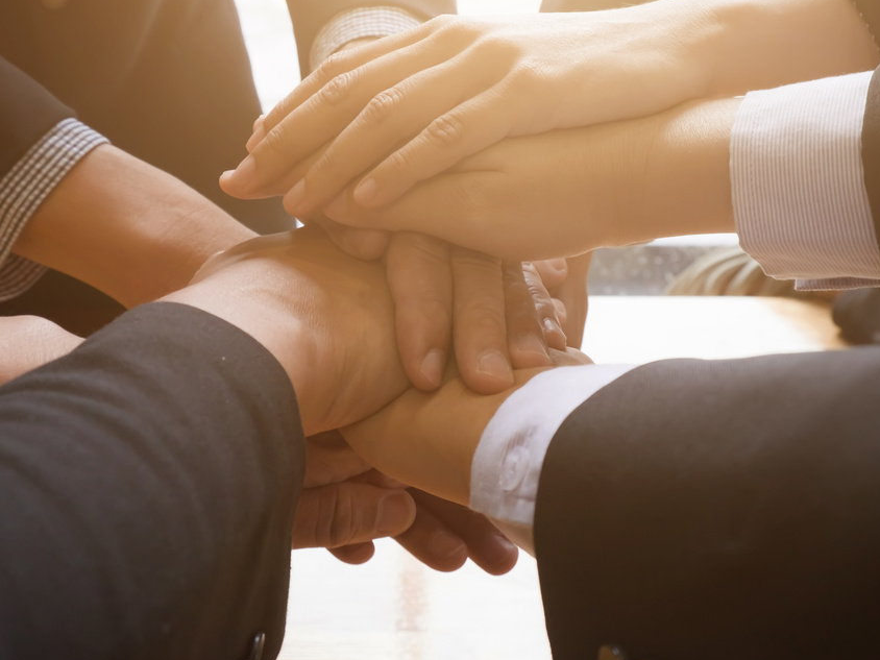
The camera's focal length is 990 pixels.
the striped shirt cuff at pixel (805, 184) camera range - 35.7 cm
